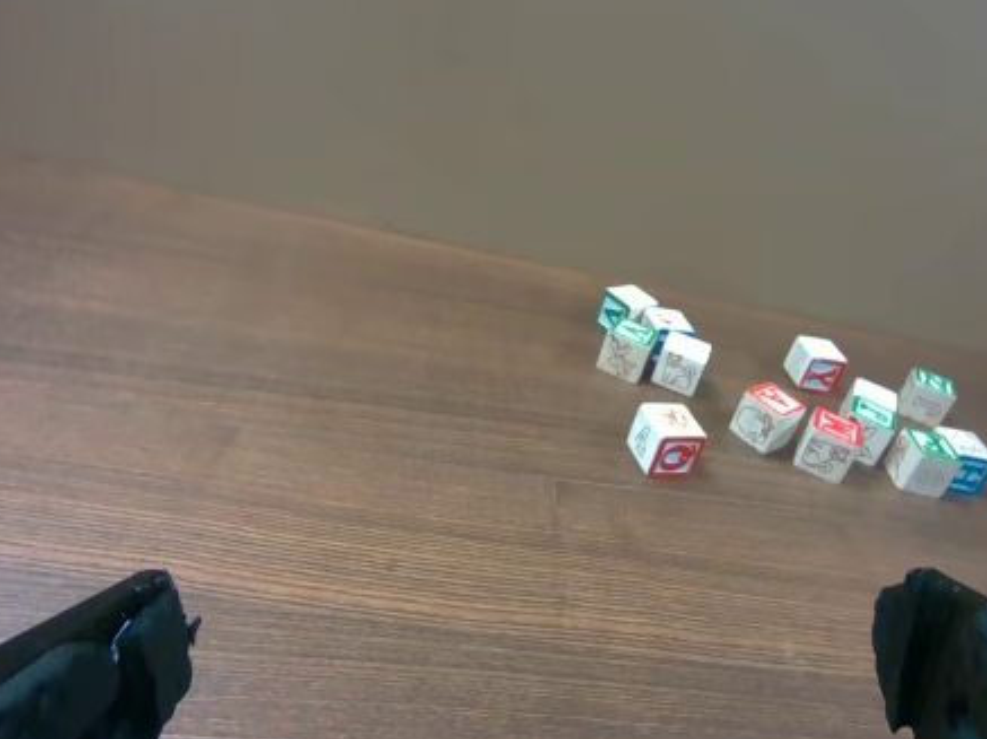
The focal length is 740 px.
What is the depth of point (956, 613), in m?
0.084
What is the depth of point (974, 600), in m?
0.082
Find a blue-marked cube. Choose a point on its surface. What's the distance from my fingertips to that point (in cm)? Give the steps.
Where the fingertips would meet: at (536, 610), depth ≈ 9.5 cm
Blue-marked cube: at (976, 471), depth ≈ 46.8 cm
Forward = object depth − fingertip depth = 46.8 − 9.5 = 37.3 cm
Right of the fingertips ≈ 28.0 cm
Down from the fingertips ≈ 4.4 cm
Total distance = √(forward² + right² + down²) = √(37.3² + 28.0² + 4.4²) = 46.8 cm
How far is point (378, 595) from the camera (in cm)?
30.3
